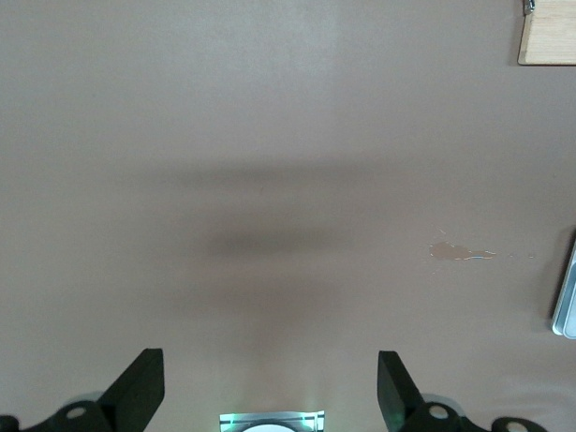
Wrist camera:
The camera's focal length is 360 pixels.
From where this photo was taken, how far away is the spot at pixel 347,413? (Unit: m) Return JSON. -> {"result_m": 0.680}
the depth at the spot at pixel 234,343? (Unit: m) Return JSON. -> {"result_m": 0.616}
Along the viewing direction, how far away is the spot at pixel 305,115? (Unit: m) Return JSON. -> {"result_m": 0.500}
Is the spot at pixel 271,394 set back farther from the camera than the spot at pixel 20,287? Return JSON. -> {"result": true}
Which is nearer to us in this shot, the spot at pixel 439,345 or the spot at pixel 537,176? Return JSON. -> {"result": "spot at pixel 537,176"}
